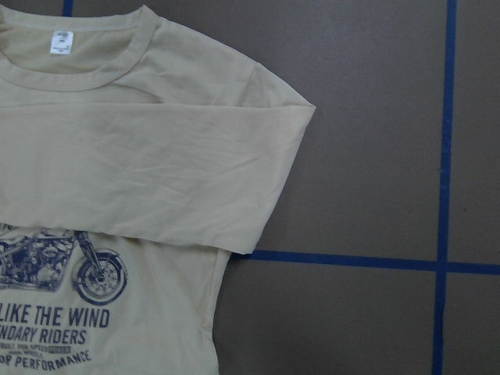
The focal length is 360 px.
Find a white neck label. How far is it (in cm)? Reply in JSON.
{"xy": [61, 44], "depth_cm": 37.4}
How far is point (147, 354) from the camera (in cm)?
34.6
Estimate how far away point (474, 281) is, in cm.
35.3
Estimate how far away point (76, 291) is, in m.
0.351
